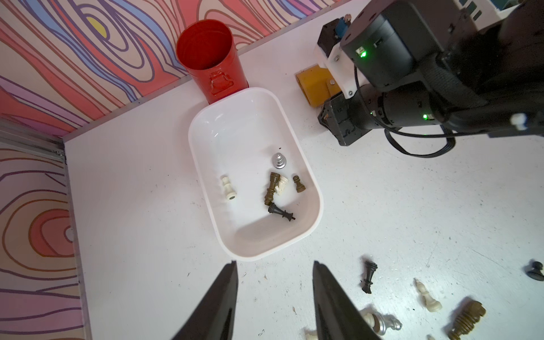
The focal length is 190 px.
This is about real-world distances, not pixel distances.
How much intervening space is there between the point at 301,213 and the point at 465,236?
0.844ft

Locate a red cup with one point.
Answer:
(210, 58)

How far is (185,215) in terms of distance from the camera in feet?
1.151

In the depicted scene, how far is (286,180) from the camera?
0.335 m

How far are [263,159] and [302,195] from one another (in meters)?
0.095

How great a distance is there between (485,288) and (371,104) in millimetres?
310

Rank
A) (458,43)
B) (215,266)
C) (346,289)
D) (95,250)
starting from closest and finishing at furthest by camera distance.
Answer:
1. (458,43)
2. (346,289)
3. (215,266)
4. (95,250)

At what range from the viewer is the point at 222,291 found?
0.073m

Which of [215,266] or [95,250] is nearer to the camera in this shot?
[215,266]

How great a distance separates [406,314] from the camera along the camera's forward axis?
282 millimetres

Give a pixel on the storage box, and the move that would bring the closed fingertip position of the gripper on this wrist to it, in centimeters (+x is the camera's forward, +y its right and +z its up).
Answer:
(255, 244), offset (22.5, -2.9, -7.2)

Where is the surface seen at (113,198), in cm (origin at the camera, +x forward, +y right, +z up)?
(37.3, -31.4, -5.9)

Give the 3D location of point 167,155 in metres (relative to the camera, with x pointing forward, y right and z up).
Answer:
(0.385, -0.213, 0.022)

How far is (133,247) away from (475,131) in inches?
19.32

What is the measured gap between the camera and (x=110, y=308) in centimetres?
32.3

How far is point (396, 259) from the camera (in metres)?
0.300

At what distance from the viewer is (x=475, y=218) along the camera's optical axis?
0.303m

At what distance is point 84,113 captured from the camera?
418mm

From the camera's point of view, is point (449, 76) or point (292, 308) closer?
point (449, 76)
